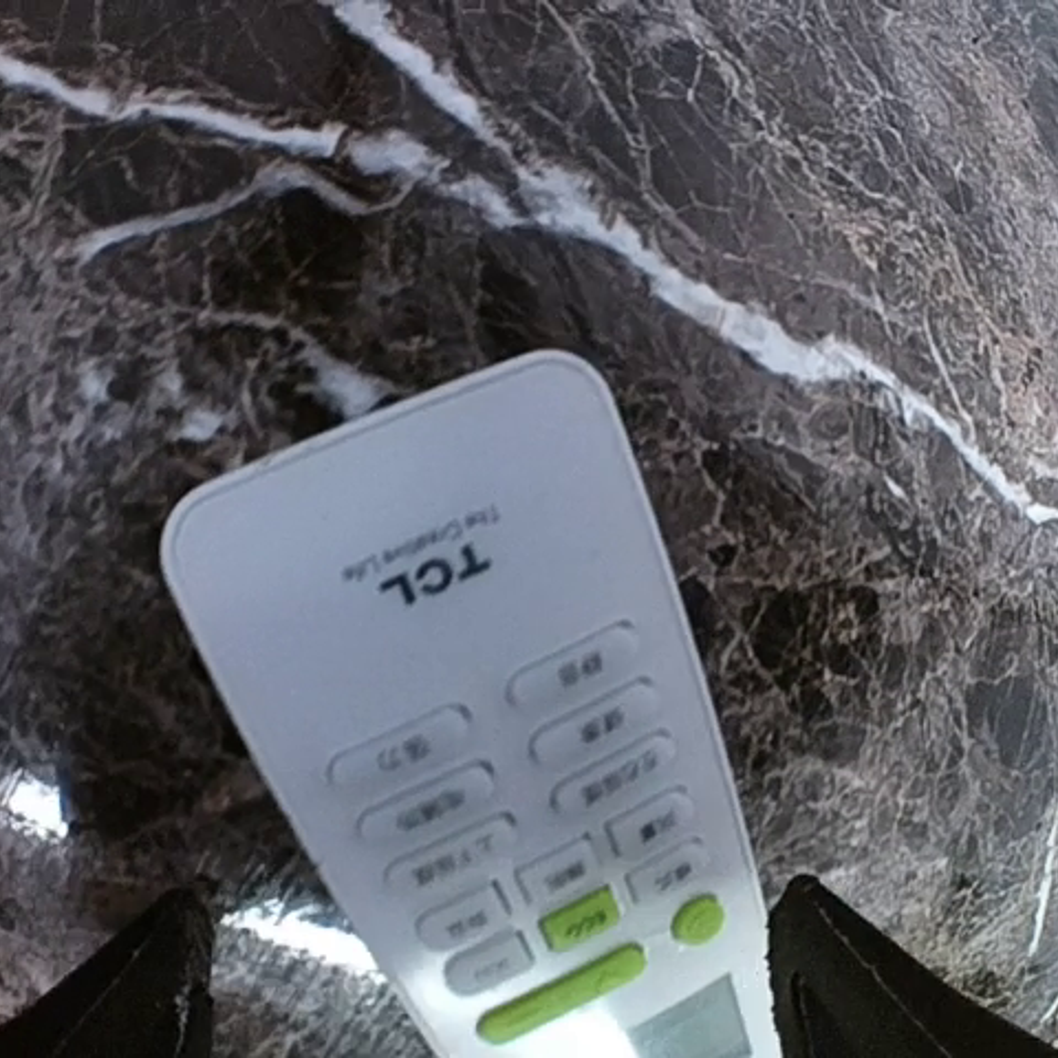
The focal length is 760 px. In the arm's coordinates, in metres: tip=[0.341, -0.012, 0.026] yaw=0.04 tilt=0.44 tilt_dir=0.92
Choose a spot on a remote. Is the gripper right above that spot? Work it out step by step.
Remote: pixel (433, 611)
Going straight down, the gripper lands at: (493, 933)
Gap right in the picture: about -0.007 m
Gap up in the picture: about 0.045 m
Picture right, in the arm's axes = (cos(yaw), sin(yaw)) = (cos(0.04), sin(0.04)) = (0.999, 0.040)
Picture up, in the arm's axes = (-sin(yaw), cos(yaw)) = (-0.040, 0.999)
Move = gap right * picture right + gap up * picture up = -0.007 * (0.999, 0.040) + 0.045 * (-0.040, 0.999) = (-0.009, 0.045) m
Goal = tip + move = (0.341, -0.012) + (-0.009, 0.045) = (0.332, 0.033) m
Distance to move = sqrt((-0.009)^2 + 0.045^2) = 0.046 m
Lined up (within 0.02 m)? 0.046 >= 0.02, so no
